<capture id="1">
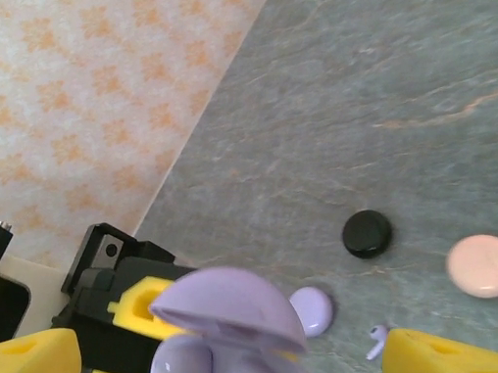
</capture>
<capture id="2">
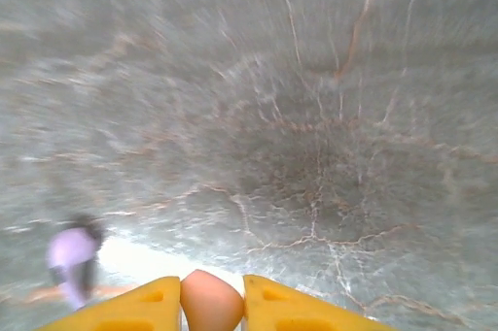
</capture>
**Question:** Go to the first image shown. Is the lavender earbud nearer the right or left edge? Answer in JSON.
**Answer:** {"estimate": "right"}

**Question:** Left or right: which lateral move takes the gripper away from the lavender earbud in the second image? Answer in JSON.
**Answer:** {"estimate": "right"}

